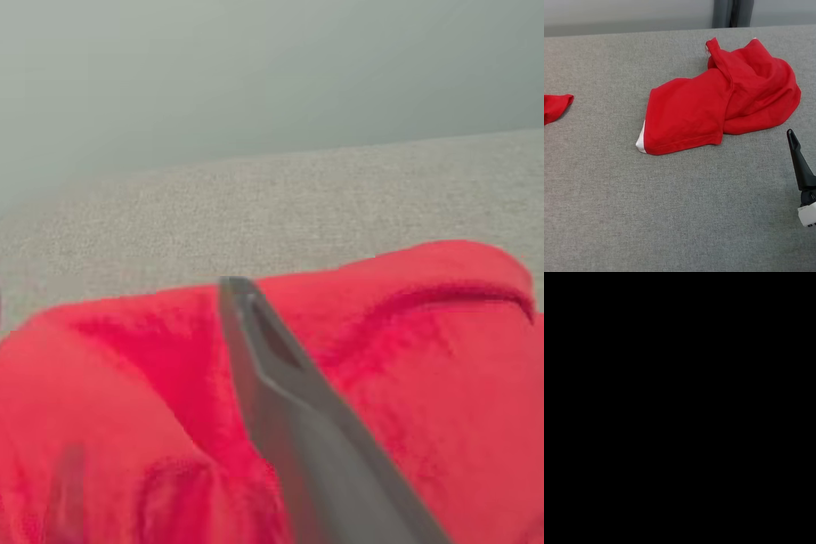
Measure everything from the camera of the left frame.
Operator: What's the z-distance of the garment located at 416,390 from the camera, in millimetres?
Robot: 179 millimetres.
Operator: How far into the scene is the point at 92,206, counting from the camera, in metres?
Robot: 0.353 metres.
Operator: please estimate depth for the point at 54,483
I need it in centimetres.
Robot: 14.1 centimetres.
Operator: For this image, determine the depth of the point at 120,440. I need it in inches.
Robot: 5.9 inches.
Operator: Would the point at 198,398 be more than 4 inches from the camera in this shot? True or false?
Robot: True.
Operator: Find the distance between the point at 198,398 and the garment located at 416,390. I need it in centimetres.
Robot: 6.3 centimetres.
